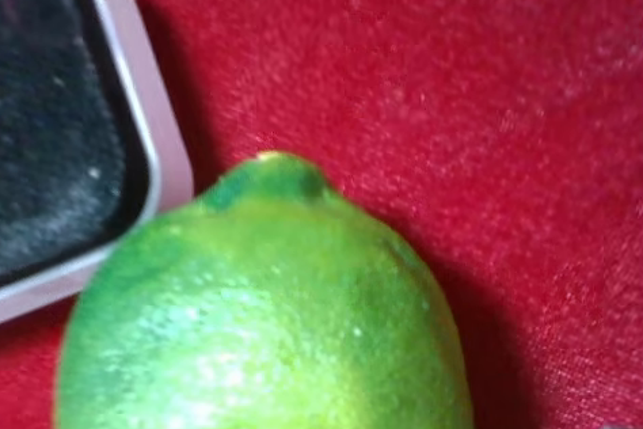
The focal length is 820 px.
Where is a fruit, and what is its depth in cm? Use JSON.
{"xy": [263, 425], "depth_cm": 10.1}
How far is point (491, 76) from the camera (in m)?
0.143
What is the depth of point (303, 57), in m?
0.153
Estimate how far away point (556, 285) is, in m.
0.143
